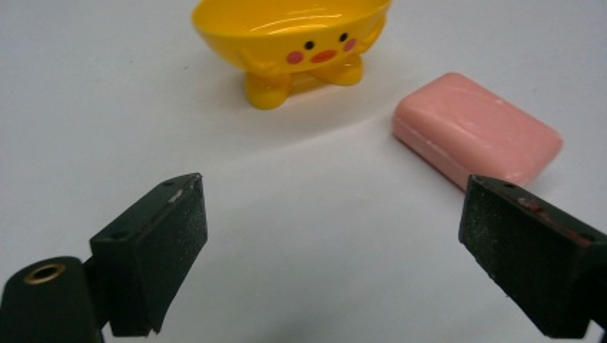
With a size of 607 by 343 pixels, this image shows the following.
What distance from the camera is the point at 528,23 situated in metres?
0.276

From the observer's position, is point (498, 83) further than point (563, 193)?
Yes

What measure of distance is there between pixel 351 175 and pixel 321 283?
0.064m

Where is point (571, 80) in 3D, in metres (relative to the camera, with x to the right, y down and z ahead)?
(0.200, -0.068, 0.230)

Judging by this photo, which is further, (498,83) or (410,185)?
(498,83)

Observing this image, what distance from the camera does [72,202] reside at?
169 mm

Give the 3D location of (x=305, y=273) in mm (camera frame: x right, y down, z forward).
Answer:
(1, 49, 148)

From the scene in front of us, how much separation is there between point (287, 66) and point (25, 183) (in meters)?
0.163

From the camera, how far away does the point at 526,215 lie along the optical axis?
68 millimetres

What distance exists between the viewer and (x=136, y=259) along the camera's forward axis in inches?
2.36

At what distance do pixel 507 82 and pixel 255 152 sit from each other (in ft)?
0.633

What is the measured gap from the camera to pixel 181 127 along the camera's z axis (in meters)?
0.200

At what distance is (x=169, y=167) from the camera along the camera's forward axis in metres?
0.182

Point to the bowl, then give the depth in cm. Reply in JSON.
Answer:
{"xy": [289, 39], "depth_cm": 16.3}

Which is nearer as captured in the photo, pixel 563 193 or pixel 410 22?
pixel 563 193

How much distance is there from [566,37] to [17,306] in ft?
1.217

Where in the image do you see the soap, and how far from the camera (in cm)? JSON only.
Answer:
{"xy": [476, 130], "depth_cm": 16.1}

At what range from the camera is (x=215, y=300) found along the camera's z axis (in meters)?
0.140

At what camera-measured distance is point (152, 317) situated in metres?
0.065
